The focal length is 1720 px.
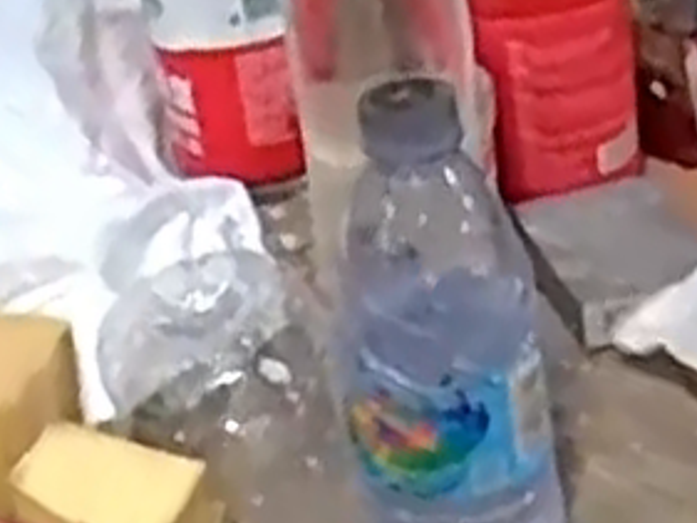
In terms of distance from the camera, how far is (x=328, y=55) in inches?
25.03

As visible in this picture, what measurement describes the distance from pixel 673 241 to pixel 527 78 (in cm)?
9.6

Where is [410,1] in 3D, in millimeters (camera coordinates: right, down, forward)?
(23, -95, 626)

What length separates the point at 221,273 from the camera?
0.68 meters

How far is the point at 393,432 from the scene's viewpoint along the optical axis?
0.55 meters

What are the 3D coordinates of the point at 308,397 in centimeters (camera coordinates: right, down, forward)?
(-1.5, 5.1, 64.8)

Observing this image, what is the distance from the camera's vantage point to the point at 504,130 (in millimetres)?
777

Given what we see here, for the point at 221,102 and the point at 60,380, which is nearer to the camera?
the point at 60,380

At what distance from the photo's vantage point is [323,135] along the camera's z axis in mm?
663

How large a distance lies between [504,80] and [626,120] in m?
0.07

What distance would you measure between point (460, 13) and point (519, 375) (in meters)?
0.16

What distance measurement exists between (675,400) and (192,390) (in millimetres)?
188

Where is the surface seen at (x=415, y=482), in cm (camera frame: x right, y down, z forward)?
(2.2, 7.1, 55.7)

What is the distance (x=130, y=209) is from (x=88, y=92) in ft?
0.42

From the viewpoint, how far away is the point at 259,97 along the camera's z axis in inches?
30.25

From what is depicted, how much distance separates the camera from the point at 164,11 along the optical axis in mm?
763

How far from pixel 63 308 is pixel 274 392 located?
11.9 cm

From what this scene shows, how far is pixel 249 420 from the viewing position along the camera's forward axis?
2.064 feet

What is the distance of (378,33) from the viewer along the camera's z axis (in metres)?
0.62
